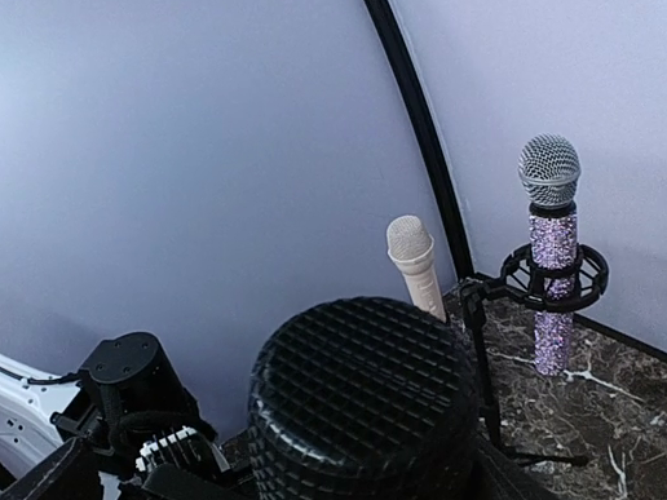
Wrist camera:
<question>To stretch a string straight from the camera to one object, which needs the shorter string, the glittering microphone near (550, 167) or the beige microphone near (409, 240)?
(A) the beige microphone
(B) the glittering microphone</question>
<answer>(B)</answer>
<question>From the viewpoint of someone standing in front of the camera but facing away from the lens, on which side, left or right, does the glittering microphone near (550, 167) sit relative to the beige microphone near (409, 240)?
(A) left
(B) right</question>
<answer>(B)</answer>
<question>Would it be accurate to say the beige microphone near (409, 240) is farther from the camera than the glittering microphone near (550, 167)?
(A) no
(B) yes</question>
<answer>(B)</answer>
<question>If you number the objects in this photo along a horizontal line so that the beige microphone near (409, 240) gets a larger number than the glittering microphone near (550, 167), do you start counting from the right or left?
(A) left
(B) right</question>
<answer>(B)</answer>
